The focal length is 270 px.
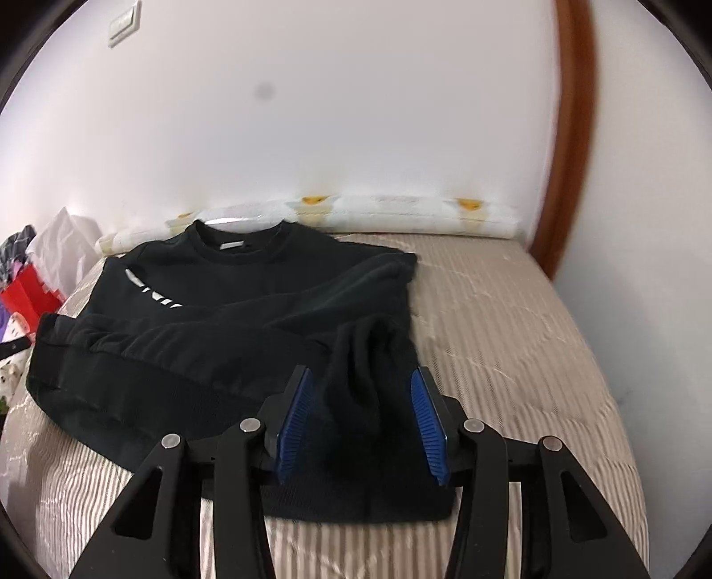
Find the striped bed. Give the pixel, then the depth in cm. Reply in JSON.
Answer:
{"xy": [511, 338], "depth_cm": 26.9}

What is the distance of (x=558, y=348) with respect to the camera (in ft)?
0.829

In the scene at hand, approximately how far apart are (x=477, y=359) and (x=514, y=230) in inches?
11.13

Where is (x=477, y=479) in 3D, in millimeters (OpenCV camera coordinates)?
(30, 44, 53)

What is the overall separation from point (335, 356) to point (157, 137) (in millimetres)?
567

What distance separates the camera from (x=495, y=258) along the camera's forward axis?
1.254 ft

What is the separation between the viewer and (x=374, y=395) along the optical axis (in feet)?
0.507

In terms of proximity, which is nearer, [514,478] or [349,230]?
[514,478]

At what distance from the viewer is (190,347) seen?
17.9cm

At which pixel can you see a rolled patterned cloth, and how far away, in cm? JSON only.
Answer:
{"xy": [400, 214], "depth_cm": 40.8}

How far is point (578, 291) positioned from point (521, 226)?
0.561ft

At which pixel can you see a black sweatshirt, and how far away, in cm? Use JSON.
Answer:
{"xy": [232, 311], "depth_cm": 26.4}

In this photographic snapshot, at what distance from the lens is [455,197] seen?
43.4 cm

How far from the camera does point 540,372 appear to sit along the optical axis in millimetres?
233

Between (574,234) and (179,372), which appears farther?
(574,234)

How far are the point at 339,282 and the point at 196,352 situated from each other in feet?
0.543

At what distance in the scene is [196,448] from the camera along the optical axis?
65 millimetres

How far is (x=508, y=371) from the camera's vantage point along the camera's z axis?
9.38 inches

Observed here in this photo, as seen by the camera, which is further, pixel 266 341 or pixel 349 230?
pixel 349 230

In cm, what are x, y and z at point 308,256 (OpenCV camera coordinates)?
(-6.4, -5.9, 34.6)
